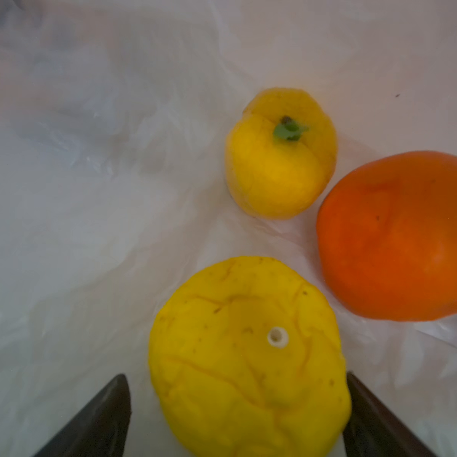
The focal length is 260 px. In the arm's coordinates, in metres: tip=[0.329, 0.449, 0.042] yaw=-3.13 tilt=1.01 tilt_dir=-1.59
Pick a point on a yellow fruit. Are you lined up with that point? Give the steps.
Yellow fruit: at (246, 356)
Spot straight below the gripper: (235, 385)
Gap right in the picture ≈ 0.001 m
Gap up in the picture ≈ 0.005 m
Picture right, in the arm's axes = (cos(yaw), sin(yaw)) = (cos(-3.13), sin(-3.13)) = (-1.000, -0.012)
Picture up, in the arm's axes = (-sin(yaw), cos(yaw)) = (0.012, -1.000)
Move = gap right * picture right + gap up * picture up = 0.001 * (-1.000, -0.012) + 0.005 * (0.012, -1.000) = (-0.001, -0.005) m
Goal = tip + move = (0.329, 0.449) + (-0.001, -0.005) = (0.328, 0.444) m
Length of the move = sqrt((-0.001)^2 + (-0.005)^2) = 0.005 m
Lined up (within 0.02 m)? 0.005 < 0.02, so yes
